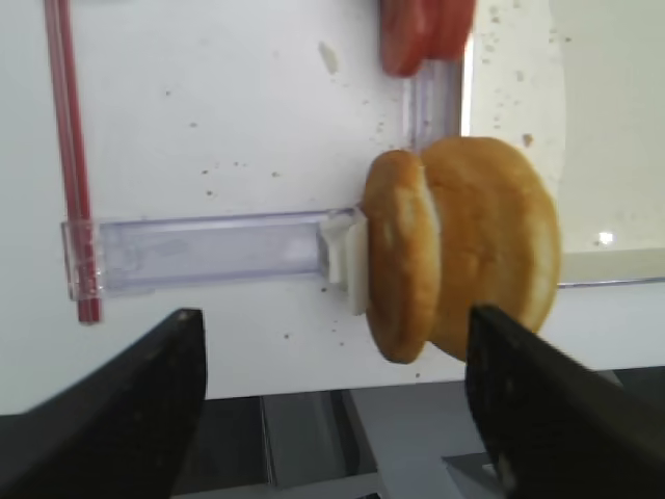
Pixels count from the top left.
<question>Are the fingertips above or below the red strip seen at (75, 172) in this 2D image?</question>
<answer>Below.</answer>
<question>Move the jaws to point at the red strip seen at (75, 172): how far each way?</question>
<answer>Left by 123 millimetres, up by 5 millimetres.</answer>
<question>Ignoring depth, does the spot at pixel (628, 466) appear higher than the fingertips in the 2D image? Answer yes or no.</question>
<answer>No.</answer>
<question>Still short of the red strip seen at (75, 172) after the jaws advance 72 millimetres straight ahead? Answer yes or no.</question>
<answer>Yes.</answer>
